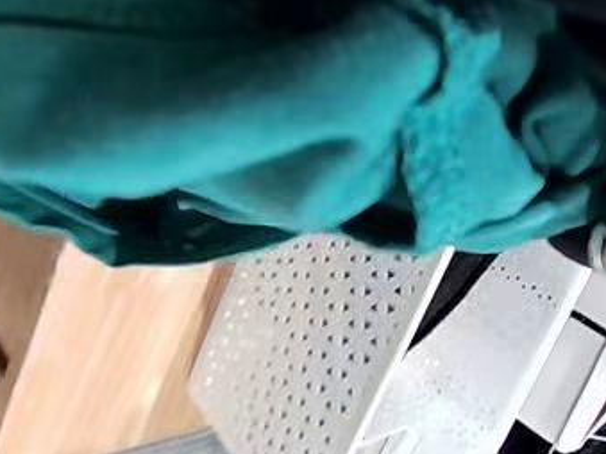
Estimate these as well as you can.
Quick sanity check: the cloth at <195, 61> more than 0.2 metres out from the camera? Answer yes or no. No.
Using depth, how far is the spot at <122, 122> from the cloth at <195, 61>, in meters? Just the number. 0.014
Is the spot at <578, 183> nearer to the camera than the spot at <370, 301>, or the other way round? spot at <578, 183>
